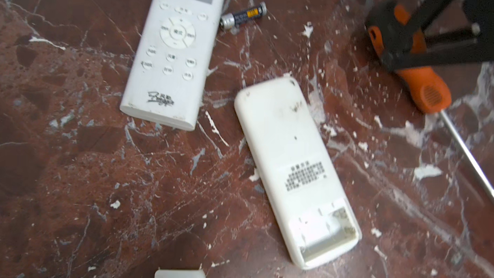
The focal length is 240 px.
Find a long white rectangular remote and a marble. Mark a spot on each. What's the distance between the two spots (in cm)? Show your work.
Long white rectangular remote: at (168, 71), depth ≈ 17.6 cm
Marble: at (44, 197), depth ≈ 16.5 cm
Gap in the image plane ≈ 12.1 cm
Depth gap = 17.6 - 16.5 = 1.1 cm
Distance = √(gap in the image plane² + depth gap²) = √(12.1² + 1.1²) = 12.1 cm
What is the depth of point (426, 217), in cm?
19.9
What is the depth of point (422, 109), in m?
0.212
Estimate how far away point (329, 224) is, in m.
0.172
